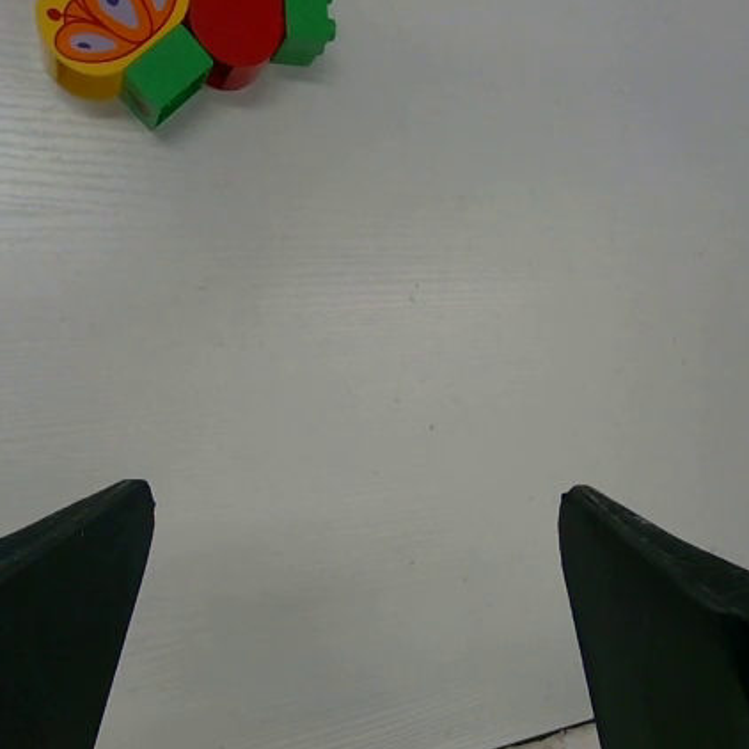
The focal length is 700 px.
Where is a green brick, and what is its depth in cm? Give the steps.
Location: (164, 78)
Edge pixels: (131, 107), (200, 45)
Apparent size = √((200 - 131)² + (107 - 45)²) = 93 px
Physical size ≈ 3.8 cm
Depth = focal length × physical size / apparent size = 700 × 3.8 / 93 = 28.6 cm
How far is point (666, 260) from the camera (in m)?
0.42
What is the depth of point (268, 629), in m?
0.34
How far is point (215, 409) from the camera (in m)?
0.32
